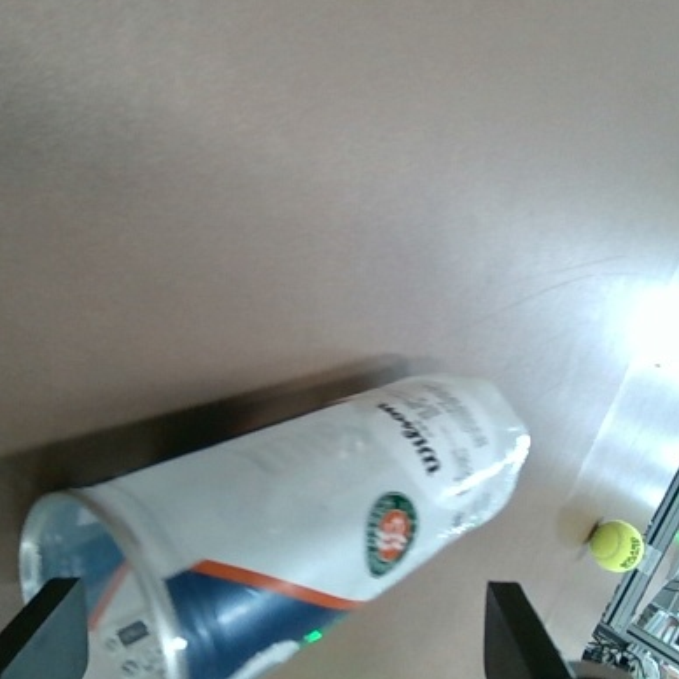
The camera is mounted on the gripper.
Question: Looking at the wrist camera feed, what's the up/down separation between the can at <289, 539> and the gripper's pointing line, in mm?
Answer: Up: 7 mm.

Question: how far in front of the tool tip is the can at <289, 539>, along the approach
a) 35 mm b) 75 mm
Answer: a

